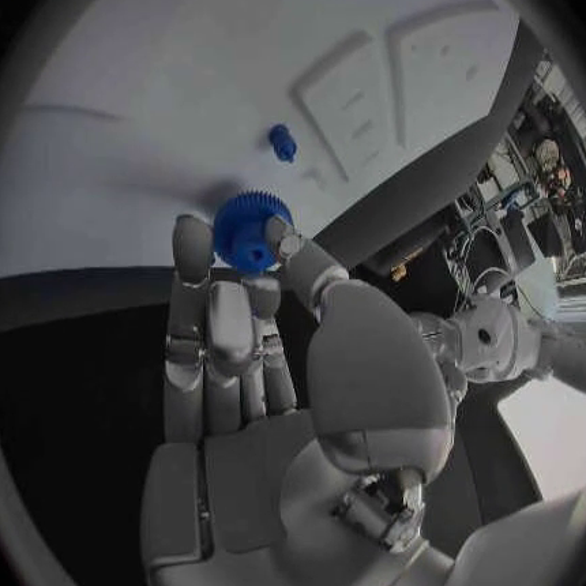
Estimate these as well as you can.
The distance from the camera to point (x=251, y=105) is 3.1 inches.
The extra depth of point (x=397, y=248) over point (x=395, y=119) is 40.1 inches.
Out of point (x=393, y=202) and the small blue peg at (x=284, y=143), the one further from the camera is point (x=393, y=202).
A string stretched from the small blue peg at (x=284, y=143) to point (x=386, y=254) would measure 49.5 inches.
From the camera, point (x=417, y=203) is more distant than point (x=299, y=149) by 8.3 inches.
From where the picture was taken, point (x=386, y=254) is about 45.7 inches away.
The vector from point (x=393, y=202) to point (x=251, y=105) has a length of 11.3 inches.
